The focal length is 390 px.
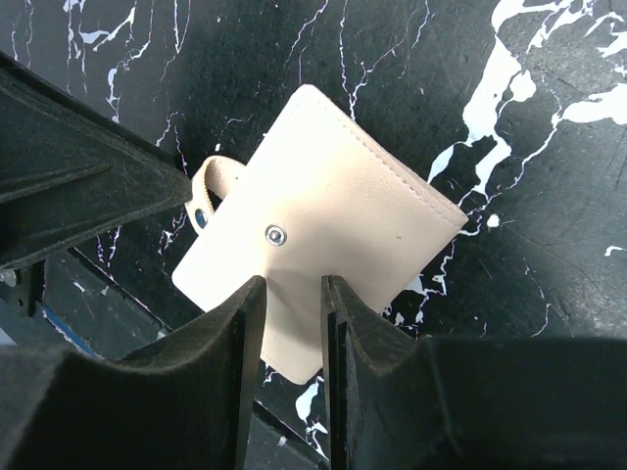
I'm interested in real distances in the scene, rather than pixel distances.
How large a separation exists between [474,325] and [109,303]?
22.2 centimetres

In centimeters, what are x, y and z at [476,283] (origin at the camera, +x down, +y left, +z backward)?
(1.6, -5.9, -14.0)

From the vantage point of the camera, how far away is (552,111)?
0.382ft

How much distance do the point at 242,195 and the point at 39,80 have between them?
0.298 feet

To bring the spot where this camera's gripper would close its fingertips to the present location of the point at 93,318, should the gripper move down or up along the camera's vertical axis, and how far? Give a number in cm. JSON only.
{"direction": "down", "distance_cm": 3.9}

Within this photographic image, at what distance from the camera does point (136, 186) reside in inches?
5.95

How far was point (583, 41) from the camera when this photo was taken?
0.109 metres

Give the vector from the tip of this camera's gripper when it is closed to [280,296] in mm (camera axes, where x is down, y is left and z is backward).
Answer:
(7, 6, -8)

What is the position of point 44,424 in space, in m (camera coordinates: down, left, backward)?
(0.014, 0.021, -0.029)

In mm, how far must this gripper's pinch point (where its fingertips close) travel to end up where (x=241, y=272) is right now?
24

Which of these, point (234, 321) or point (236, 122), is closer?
point (234, 321)

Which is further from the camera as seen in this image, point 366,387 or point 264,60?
point 264,60

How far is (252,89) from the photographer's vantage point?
6.33 inches

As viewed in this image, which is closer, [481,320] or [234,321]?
[234,321]

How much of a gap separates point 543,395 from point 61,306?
324 millimetres

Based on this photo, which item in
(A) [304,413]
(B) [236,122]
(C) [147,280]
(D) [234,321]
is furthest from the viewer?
(C) [147,280]

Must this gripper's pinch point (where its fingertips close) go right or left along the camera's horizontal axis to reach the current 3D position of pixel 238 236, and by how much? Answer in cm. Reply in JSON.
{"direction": "left", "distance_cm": 2.2}

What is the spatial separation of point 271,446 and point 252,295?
138 mm

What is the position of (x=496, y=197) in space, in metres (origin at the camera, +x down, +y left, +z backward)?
(-0.014, -0.061, -0.130)

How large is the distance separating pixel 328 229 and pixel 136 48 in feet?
0.437

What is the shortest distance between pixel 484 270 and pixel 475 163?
0.126ft

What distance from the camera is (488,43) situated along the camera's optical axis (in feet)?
0.392

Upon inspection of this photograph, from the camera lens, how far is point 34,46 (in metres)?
0.216

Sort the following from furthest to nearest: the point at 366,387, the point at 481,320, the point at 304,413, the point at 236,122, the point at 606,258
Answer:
the point at 304,413 → the point at 236,122 → the point at 481,320 → the point at 606,258 → the point at 366,387

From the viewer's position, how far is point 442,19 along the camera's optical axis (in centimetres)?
12.3

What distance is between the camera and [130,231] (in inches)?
8.60

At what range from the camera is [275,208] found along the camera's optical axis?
5.67 inches
